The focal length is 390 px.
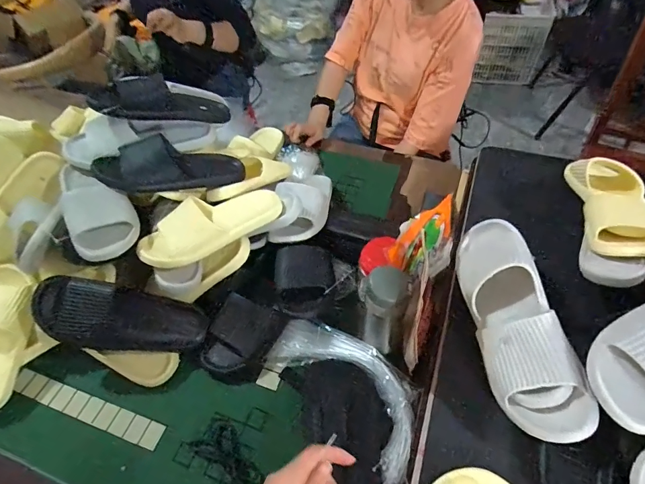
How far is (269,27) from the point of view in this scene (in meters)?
2.50

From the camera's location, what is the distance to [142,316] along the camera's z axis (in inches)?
27.44

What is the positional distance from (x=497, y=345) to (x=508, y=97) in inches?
88.76

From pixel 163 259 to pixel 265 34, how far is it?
2.27m

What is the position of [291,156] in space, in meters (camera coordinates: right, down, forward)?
(-0.077, -0.215, 0.983)

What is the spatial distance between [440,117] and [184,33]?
70.6cm

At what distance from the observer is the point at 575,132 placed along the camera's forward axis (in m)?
2.04

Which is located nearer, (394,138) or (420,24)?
(420,24)

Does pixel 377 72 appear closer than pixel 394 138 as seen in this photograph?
Yes

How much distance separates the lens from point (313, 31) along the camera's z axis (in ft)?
7.96

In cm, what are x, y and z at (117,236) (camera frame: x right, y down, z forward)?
(-34.5, -1.0, 65.9)

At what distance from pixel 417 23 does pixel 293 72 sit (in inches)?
71.31

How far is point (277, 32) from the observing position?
2.53 metres

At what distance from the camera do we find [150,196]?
2.423ft

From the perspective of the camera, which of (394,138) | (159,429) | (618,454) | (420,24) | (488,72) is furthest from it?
(488,72)

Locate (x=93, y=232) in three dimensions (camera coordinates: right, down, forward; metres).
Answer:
(-0.366, -0.015, 0.626)

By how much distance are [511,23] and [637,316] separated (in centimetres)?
219.0

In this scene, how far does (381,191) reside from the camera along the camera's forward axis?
996 mm

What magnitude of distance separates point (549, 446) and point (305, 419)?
1.144ft

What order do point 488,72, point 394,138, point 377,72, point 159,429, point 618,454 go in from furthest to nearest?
1. point 488,72
2. point 394,138
3. point 377,72
4. point 159,429
5. point 618,454

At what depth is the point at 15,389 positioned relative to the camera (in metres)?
0.66

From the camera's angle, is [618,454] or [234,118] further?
[234,118]

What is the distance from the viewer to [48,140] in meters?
1.05
